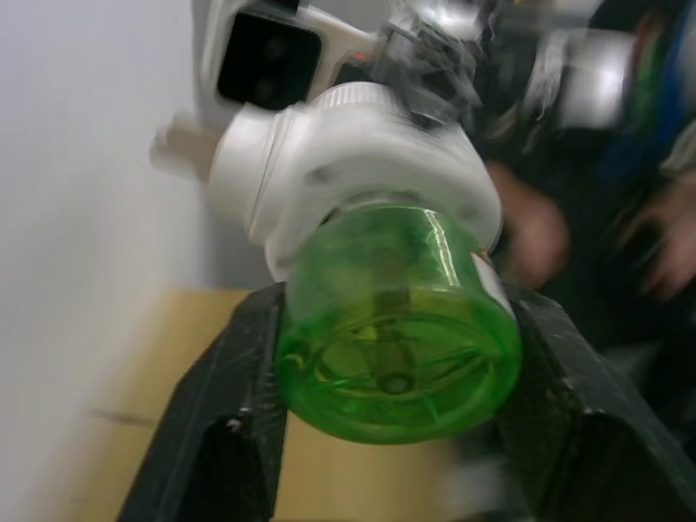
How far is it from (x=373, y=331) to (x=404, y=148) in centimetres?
4.6

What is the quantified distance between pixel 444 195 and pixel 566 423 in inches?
2.18

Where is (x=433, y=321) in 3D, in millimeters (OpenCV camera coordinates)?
(13, 9, 67)

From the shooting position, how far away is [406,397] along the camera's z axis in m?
0.076

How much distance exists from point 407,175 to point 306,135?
0.086 ft

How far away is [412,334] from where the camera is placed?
6.8cm

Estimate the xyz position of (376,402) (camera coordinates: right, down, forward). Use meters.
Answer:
(0.004, 0.025, 0.076)

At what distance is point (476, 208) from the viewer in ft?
0.336

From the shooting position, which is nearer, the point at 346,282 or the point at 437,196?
the point at 346,282

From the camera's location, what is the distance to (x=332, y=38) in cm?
17.4

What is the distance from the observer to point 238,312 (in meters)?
0.079

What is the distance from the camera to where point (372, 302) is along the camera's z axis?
2.61 inches

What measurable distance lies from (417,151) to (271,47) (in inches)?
4.62

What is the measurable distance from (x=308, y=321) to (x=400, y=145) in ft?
0.155

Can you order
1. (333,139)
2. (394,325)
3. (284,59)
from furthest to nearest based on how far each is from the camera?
(284,59) > (333,139) > (394,325)

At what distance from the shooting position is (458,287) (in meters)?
0.066

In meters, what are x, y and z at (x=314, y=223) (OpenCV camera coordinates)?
(-0.009, -0.009, 0.101)

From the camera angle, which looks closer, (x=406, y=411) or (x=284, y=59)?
(x=406, y=411)

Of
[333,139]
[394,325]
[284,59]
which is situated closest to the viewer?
[394,325]

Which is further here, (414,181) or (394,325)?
(414,181)

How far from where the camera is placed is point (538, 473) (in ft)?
0.217

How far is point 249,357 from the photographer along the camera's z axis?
6.7 centimetres
